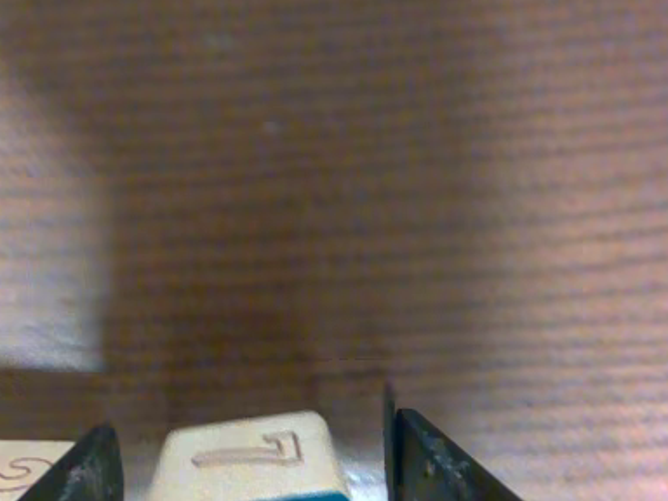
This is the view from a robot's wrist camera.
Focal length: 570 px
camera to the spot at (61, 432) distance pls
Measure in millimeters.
It's 100 millimeters away.
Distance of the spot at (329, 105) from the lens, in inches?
Around 4.1 inches.
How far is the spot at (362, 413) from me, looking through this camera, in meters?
About 0.108 meters.
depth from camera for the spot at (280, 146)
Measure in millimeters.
About 103 millimeters from the camera.
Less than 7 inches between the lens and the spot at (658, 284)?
Yes
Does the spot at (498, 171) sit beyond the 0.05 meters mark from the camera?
Yes
